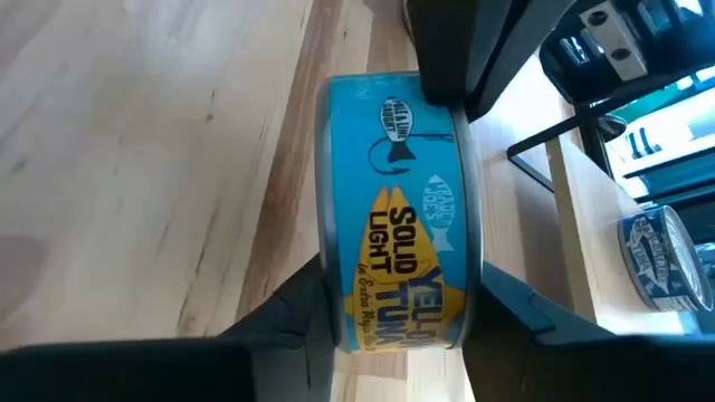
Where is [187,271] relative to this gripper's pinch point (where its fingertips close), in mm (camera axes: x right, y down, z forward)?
(-71, 5, 14)

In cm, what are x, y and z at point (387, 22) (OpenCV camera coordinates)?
(1.6, -12.9, 26.0)

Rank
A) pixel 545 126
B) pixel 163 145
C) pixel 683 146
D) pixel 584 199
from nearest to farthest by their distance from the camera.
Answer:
pixel 163 145 < pixel 584 199 < pixel 545 126 < pixel 683 146

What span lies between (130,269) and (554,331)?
0.12 meters

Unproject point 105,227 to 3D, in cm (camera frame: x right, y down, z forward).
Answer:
(-8.1, 0.8, 11.2)

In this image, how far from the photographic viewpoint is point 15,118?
106 mm

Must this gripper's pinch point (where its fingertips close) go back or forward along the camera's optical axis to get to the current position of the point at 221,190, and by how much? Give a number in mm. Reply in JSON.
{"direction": "forward", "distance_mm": 31}

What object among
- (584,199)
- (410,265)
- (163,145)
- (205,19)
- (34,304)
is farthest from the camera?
(584,199)

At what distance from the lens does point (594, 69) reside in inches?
6.32

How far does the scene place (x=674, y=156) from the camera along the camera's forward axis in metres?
3.25

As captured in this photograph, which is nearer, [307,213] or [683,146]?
[307,213]

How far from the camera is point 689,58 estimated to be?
14.0cm

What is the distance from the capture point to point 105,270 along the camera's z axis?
4.28 inches

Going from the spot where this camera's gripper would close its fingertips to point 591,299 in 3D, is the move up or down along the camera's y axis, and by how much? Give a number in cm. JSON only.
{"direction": "down", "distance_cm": 4.3}

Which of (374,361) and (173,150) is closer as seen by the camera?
(173,150)

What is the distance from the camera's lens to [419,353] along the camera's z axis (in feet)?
0.59

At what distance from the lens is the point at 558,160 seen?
279 mm

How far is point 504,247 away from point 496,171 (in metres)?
0.07

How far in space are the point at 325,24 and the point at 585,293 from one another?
23.3 cm

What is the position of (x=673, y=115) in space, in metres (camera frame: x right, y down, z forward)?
(2.881, -0.807, 3.349)

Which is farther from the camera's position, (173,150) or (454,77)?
(173,150)

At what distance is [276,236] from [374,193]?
0.08m

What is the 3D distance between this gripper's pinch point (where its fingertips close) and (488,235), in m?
0.17

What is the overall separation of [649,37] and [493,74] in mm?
112

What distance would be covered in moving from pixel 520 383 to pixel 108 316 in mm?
111

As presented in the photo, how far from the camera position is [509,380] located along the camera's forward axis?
6.7 centimetres

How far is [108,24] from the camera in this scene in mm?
133
